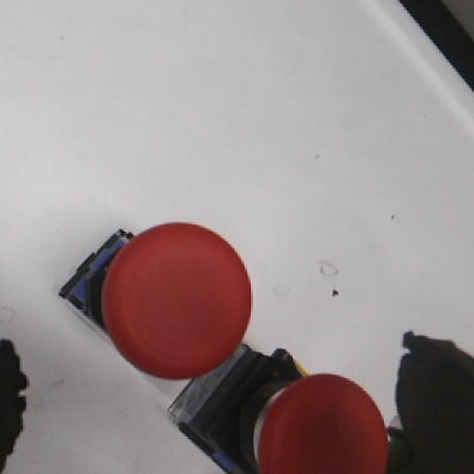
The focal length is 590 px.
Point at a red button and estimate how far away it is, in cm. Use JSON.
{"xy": [178, 287], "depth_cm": 14.5}
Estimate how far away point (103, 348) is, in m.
0.211
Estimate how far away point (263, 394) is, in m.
0.173
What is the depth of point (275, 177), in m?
0.241
